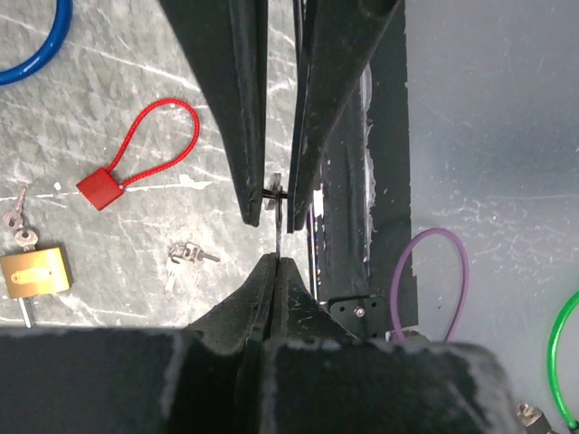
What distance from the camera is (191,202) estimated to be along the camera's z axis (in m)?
0.424

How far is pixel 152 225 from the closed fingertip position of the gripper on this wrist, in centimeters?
30.6

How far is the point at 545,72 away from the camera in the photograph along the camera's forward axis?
474 mm

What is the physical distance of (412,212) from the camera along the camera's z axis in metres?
0.469

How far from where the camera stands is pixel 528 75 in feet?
1.545

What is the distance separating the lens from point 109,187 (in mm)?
389

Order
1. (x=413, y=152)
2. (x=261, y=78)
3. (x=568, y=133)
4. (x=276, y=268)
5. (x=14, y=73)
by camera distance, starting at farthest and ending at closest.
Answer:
(x=568, y=133) > (x=413, y=152) > (x=14, y=73) > (x=276, y=268) > (x=261, y=78)

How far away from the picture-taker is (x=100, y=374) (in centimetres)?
3.2

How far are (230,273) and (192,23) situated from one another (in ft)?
1.247

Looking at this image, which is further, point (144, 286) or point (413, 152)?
point (413, 152)

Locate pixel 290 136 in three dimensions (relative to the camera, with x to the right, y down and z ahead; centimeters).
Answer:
(0.2, -8.8, 43.3)

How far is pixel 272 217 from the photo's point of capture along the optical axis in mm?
442

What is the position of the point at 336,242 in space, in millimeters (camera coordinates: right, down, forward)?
(55, 30, 459)

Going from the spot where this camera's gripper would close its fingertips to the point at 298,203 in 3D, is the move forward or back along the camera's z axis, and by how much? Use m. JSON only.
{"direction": "back", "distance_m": 0.030}

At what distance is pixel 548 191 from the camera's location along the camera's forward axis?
1.640ft

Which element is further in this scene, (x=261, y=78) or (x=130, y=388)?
(x=261, y=78)

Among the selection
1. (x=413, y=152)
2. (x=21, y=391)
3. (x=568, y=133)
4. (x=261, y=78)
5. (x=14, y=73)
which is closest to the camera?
(x=21, y=391)

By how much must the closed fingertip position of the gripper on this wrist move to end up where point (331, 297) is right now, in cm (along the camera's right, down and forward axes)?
(5.4, 7.9, 31.9)

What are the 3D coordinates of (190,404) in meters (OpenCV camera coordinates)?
(-0.010, 0.019, 0.039)

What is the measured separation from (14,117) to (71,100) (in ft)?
0.184

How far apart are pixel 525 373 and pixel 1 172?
2.241 feet

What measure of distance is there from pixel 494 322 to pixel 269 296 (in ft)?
1.675

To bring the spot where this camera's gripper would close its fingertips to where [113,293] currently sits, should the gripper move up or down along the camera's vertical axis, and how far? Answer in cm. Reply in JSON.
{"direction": "down", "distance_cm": 6.4}

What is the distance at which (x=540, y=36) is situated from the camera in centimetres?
46.6

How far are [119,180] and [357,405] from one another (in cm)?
42.1

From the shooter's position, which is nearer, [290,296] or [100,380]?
[100,380]

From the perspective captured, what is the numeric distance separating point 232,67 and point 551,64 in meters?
0.537
